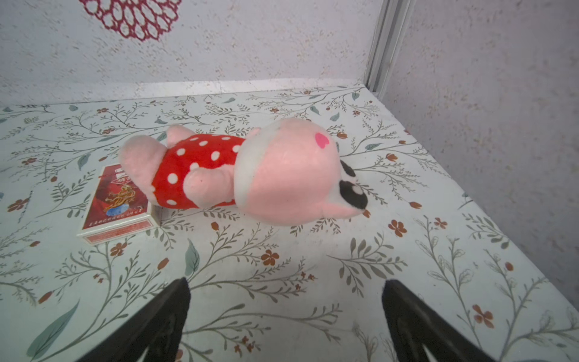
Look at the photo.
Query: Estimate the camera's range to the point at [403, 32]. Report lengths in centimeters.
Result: 37 centimeters.
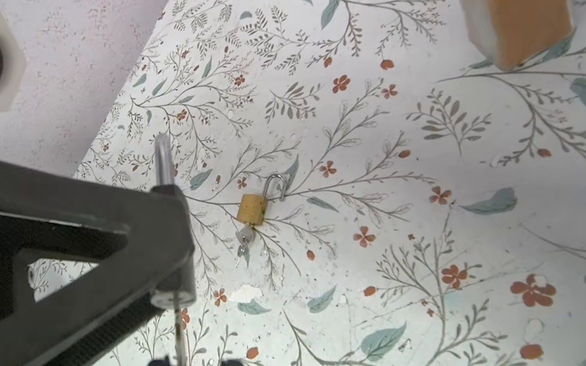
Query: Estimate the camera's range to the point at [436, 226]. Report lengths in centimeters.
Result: 28 centimeters.
